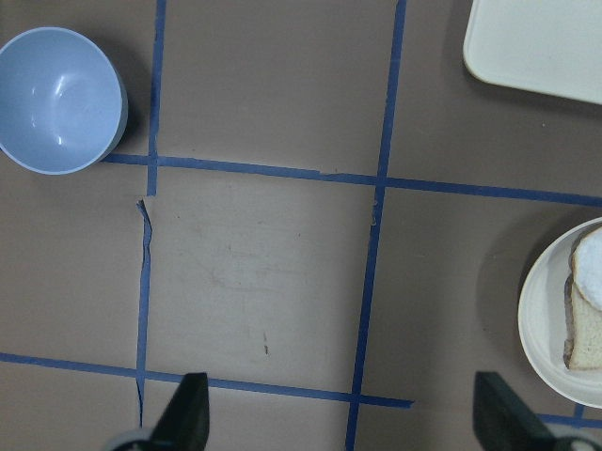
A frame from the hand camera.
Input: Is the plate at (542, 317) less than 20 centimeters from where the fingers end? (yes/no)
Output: No.
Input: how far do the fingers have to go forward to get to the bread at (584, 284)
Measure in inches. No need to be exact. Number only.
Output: 11
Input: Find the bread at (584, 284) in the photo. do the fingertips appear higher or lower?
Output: Lower.
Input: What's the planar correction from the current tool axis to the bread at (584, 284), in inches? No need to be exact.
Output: right by 10 and down by 1
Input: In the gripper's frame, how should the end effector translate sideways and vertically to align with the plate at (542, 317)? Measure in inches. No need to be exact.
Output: right by 9 and down by 3
